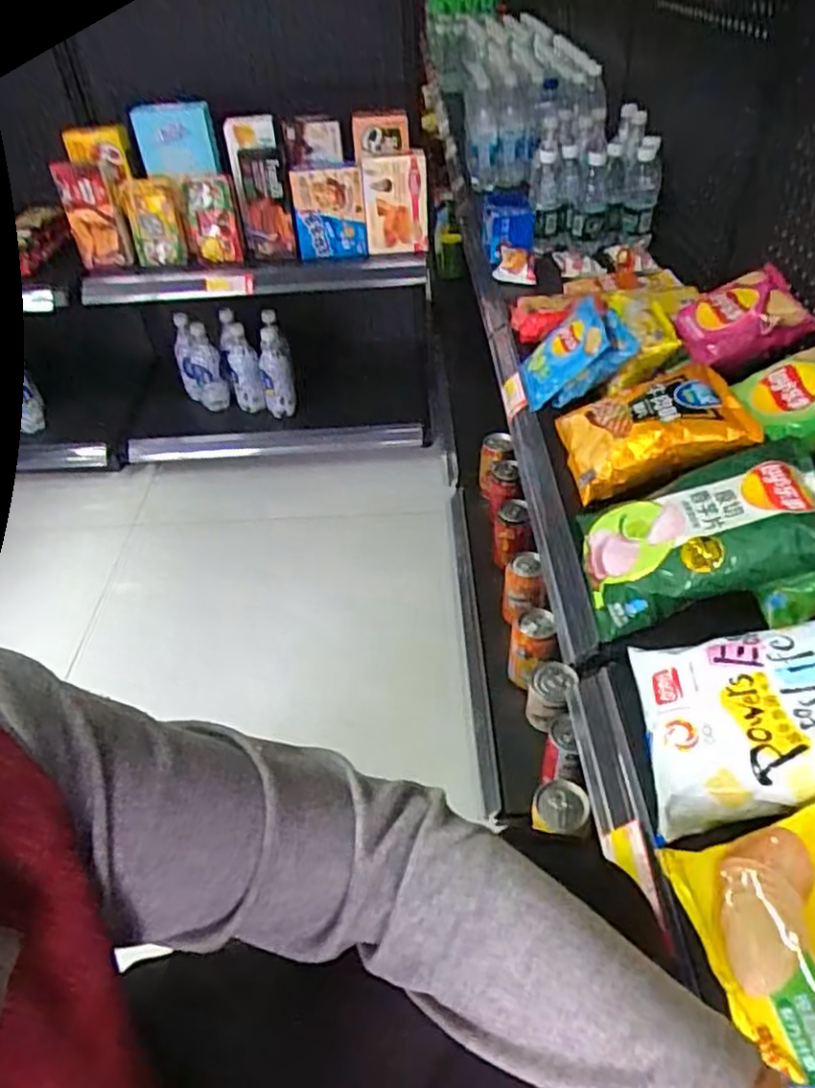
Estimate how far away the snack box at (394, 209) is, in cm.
122.1
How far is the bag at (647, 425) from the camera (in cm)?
78.6
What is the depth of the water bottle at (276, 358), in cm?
149.3
